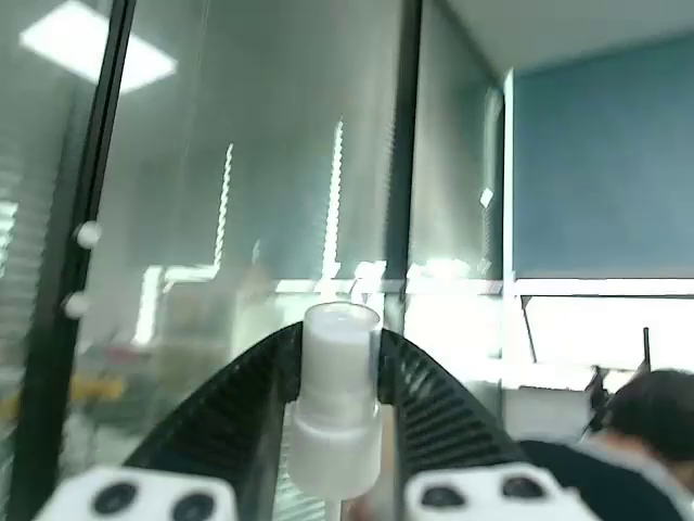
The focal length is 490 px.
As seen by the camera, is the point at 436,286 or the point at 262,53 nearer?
the point at 262,53

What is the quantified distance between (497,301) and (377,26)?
1.20 m

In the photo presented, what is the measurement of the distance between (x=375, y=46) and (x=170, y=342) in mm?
916

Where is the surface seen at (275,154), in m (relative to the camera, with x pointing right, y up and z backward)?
(-0.161, 0.212, -0.981)

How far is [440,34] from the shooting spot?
1596 mm

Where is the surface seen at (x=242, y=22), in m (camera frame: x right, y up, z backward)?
(-0.206, 0.432, -0.890)

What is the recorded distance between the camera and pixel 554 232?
2.02 m

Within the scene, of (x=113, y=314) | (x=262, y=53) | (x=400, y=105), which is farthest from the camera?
(x=400, y=105)

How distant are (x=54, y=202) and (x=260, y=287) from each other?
1.301ft

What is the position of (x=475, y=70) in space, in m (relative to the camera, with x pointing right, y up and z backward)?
(0.449, 0.717, -1.847)

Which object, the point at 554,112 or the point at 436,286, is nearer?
the point at 436,286

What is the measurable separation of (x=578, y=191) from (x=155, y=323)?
69.33 inches

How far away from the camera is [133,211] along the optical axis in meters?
0.73

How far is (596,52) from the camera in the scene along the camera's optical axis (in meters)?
1.92

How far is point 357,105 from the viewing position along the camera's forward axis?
47.40 inches

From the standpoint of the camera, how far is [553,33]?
182.8cm

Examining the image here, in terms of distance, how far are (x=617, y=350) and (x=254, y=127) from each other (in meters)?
1.59

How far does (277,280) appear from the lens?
0.98 m

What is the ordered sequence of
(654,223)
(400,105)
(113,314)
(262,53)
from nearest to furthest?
(113,314), (262,53), (400,105), (654,223)

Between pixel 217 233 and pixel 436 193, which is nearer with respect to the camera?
pixel 217 233

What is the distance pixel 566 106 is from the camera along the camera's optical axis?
2.04m

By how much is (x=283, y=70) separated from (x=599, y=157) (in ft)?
4.78

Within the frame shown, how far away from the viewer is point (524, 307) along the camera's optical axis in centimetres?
205.5
